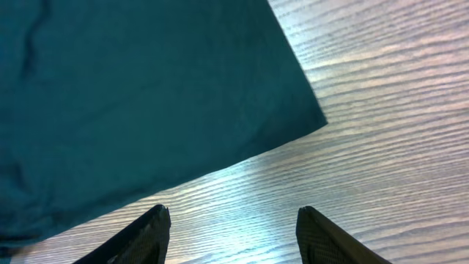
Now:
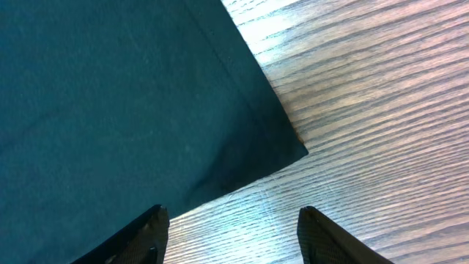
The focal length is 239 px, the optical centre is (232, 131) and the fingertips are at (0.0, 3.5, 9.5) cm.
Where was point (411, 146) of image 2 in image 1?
[389, 167]
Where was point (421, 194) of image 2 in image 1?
[396, 202]
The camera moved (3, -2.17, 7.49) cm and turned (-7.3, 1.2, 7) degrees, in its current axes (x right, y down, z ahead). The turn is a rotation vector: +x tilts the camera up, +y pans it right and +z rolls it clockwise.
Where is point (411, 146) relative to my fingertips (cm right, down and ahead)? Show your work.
Same point in image 1: (389, 167)
Lens distortion: small
Corrected for the turn = (389, 167) rotated by (7.3, -1.2, -7) degrees = (382, 117)
Parallax in x = 382 - 411 = -29 px
Pixels from centre = 382 - 232 = 150 px
Depth = (focal length × move right - pixels from centre × move ahead) / parallax = (239 × 3 - 150 × 7.49) / (-29) = (717 - 1123.5) / (-29) = -406.5 / (-29) = 14.0 cm
Right of the camera ≈ 10.7 cm
Down from the camera ≈ 0.9 cm
Offset = (right, down, depth) - fingertips = (10.7, 0.9, 14.0) - (0.0, 3.5, 9.5) = (10.7, -2.6, 4.5) cm
Between the fingers? no
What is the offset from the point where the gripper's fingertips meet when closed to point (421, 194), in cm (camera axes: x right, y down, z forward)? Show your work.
Same point in image 1: (396, 202)
Lens distortion: small
Corrected for the turn = (396, 202) rotated by (7.3, -1.2, -7) degrees = (390, 150)
Parallax in y = 150 - 194 = -44 px
Pixels from centre = 150 - 131 = 19 px
Depth = (focal length × move down - pixels from centre × move ahead) / parallax = (239 × (-2.17) - 19 × 7.49) / (-44) = (-518.63 - 142.31) / (-44) = -660.94 / (-44) = 15.0 cm
Right of the camera ≈ 12.1 cm
Down from the camera ≈ 4.1 cm
Offset = (right, down, depth) - fingertips = (12.1, 4.1, 15.0) - (0.0, 3.5, 9.5) = (12.1, 0.6, 5.5) cm
Between the fingers? no
